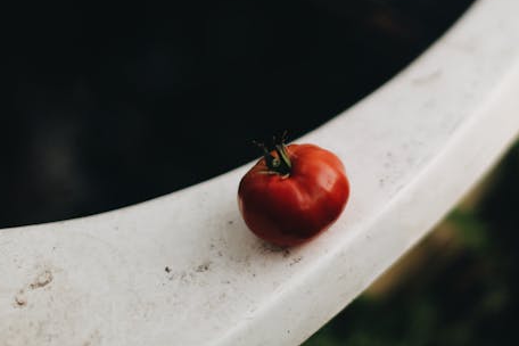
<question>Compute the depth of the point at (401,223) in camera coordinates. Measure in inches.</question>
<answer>~22.5 inches.</answer>
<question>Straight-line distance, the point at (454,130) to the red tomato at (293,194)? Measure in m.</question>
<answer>~0.130 meters.</answer>
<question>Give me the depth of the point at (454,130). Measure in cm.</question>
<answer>~59.3 centimeters.</answer>
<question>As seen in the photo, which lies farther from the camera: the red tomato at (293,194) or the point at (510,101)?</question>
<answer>The point at (510,101).</answer>
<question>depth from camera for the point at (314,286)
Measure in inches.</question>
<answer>~21.1 inches.</answer>
